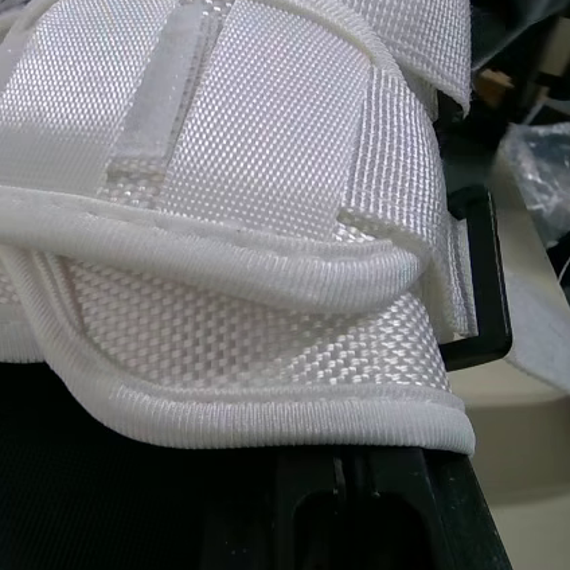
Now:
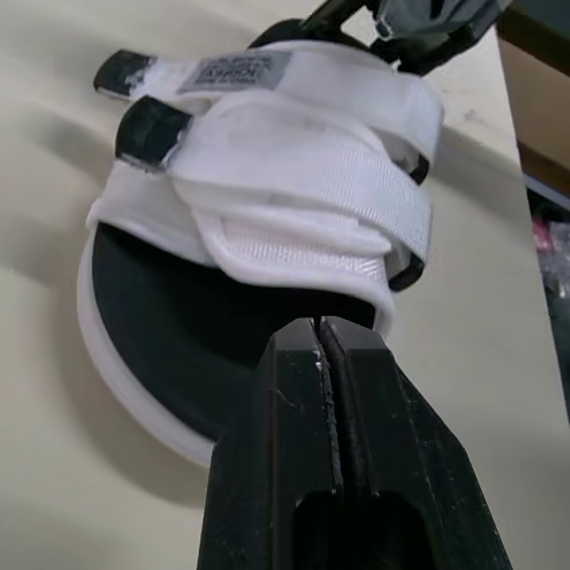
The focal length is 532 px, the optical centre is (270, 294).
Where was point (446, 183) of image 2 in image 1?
hidden
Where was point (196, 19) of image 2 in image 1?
out of view
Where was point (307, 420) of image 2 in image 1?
on the gripper
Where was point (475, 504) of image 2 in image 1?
on the gripper
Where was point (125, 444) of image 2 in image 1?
out of view
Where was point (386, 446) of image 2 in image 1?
on the gripper
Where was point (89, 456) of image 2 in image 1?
out of view
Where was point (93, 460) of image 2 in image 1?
out of view
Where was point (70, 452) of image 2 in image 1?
out of view
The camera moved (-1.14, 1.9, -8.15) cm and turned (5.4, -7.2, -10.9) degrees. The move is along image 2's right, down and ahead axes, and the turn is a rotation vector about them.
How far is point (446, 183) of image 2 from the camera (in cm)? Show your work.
Same point in image 1: hidden, so can't triangulate
Depth ≈ 30.4 cm
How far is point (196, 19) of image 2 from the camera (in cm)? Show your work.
Same point in image 1: out of view, so can't triangulate
Depth ≈ 31.1 cm
